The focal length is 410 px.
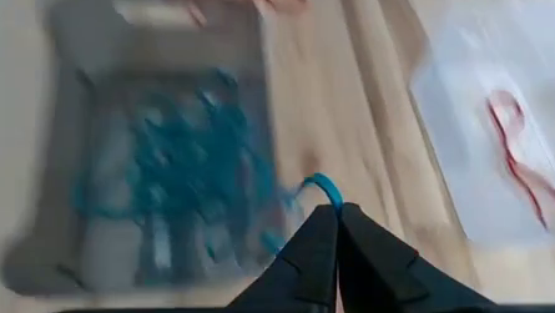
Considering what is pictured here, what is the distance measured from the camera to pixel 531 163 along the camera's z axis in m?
0.36

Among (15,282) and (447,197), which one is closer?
(15,282)

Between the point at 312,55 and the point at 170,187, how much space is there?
0.584ft

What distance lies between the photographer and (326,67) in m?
0.37

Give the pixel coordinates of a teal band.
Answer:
[321,182]

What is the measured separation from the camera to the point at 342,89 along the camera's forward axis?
36.6cm

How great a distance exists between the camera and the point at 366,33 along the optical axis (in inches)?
15.73

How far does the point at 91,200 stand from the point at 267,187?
0.408 ft

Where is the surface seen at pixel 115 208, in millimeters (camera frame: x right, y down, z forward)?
(-112, 36, 289)

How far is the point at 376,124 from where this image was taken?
0.36 metres

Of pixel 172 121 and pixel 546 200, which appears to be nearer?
pixel 172 121

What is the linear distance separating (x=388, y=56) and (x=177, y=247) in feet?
0.86

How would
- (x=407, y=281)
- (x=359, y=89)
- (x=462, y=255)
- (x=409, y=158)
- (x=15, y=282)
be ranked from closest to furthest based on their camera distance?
(x=407, y=281), (x=15, y=282), (x=462, y=255), (x=409, y=158), (x=359, y=89)

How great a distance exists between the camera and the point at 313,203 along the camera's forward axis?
31.5 cm

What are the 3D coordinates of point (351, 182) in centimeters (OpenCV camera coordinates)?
(6.0, 2.1, 32.8)

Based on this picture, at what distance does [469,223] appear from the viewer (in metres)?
0.33

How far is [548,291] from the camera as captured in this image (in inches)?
12.39

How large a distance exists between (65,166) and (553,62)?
0.49 meters
